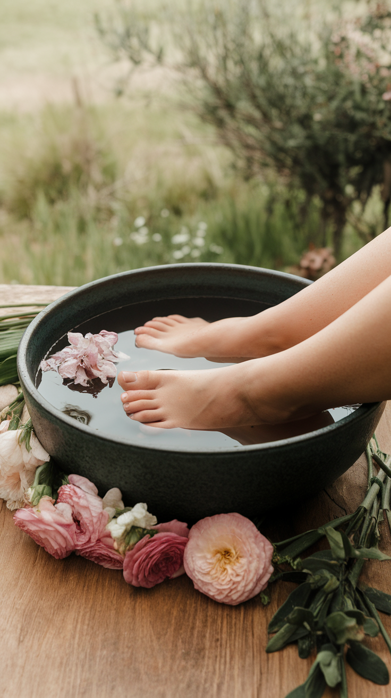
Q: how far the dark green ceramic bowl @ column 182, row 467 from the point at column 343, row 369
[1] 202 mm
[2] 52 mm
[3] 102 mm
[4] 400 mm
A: 1
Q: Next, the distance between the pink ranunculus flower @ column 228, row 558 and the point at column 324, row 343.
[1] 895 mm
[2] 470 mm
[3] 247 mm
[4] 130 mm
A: 3
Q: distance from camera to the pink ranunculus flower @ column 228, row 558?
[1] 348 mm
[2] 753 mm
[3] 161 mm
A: 2
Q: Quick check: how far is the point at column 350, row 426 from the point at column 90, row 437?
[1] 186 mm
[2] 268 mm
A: 2
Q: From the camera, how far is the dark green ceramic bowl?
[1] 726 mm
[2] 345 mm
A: 1
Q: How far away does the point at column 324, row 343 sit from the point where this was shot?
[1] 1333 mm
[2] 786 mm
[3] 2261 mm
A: 2
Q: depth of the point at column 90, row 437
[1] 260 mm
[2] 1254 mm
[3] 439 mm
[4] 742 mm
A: 4
